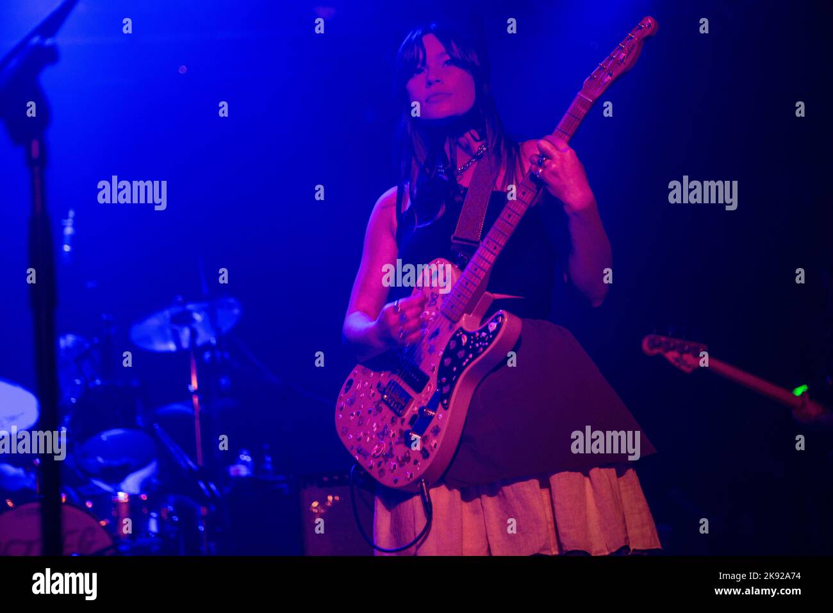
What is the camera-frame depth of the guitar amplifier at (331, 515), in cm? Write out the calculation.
Edges: (335, 474), (335, 556)
Real span across the line of sight: about 30.4 cm
Span in pixels = 556 - 474 = 82 px
Focal length: about 780 px
Distance from the camera = focal length * real span / span in pixels = 780 * 30.4 / 82 = 289.2 cm
